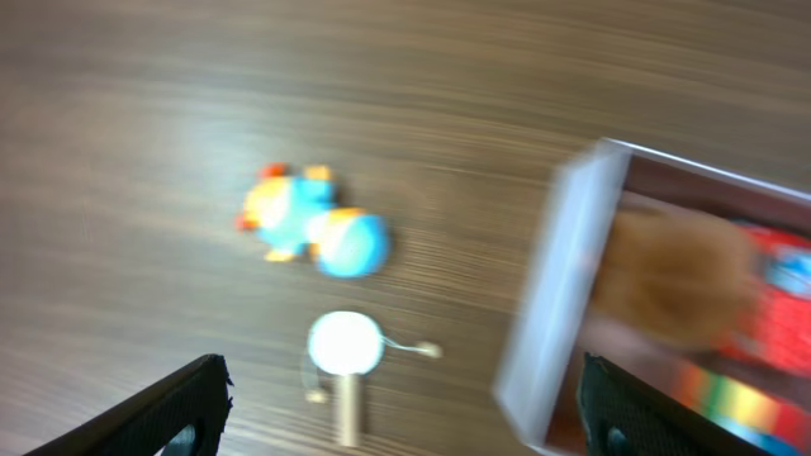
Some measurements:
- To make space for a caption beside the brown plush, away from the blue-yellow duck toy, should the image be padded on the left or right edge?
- Right
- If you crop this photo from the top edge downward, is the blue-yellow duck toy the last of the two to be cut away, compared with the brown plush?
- No
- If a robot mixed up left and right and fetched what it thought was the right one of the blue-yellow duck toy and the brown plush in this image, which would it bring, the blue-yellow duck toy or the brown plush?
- The blue-yellow duck toy
